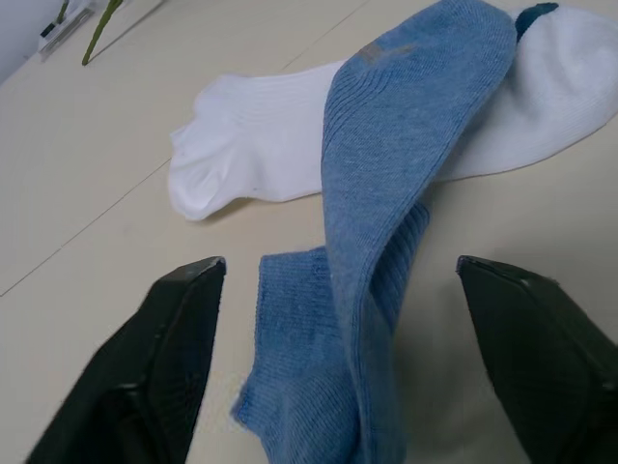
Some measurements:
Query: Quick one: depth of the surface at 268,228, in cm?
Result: Around 18 cm.
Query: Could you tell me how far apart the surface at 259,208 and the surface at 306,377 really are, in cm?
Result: ~10 cm
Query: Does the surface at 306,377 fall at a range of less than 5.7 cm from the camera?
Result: Nope
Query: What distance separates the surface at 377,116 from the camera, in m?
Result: Close to 0.14 m.
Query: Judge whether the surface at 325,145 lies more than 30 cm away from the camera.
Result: Nope
